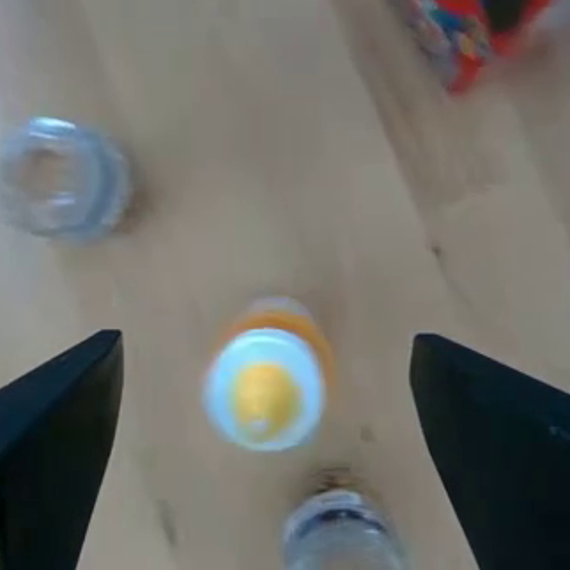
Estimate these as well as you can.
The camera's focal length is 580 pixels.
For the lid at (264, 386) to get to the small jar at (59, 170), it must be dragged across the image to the left.
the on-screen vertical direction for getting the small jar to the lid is down
